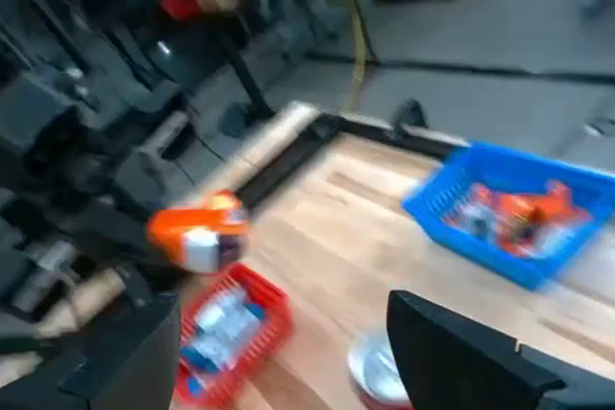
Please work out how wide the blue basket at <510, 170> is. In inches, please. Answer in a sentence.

The true width of the blue basket at <510, 170> is 6.0 inches.

